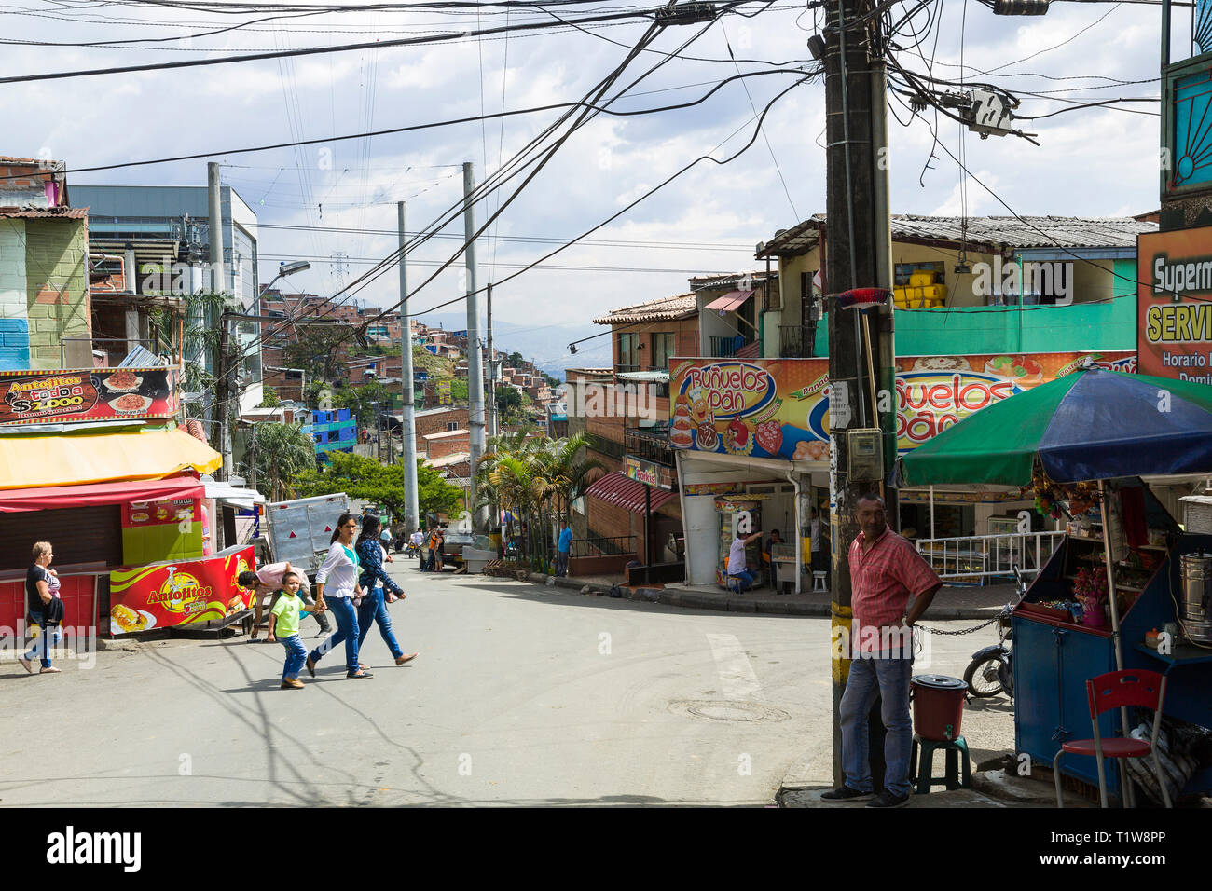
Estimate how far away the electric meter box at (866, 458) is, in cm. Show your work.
Endpoints: (864, 428), (864, 482)
True size ~ 36.8 cm
Size in pixels = 482 - 428 = 54 px
Focal length ~ 1020 px
Distance from the camera = focal length * true size / size in pixels = 1020 * 36.8 / 54 = 695.1 cm
